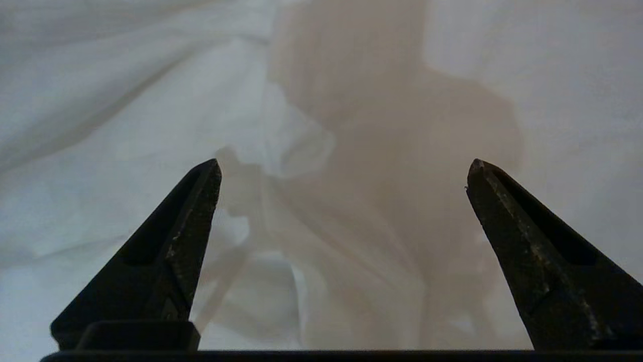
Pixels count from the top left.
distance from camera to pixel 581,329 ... 6.9 centimeters
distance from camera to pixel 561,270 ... 7.6 centimeters
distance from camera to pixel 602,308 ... 6.8 centimeters
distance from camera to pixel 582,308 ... 6.9 centimeters
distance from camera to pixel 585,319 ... 6.8 centimeters
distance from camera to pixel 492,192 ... 10.5 centimeters
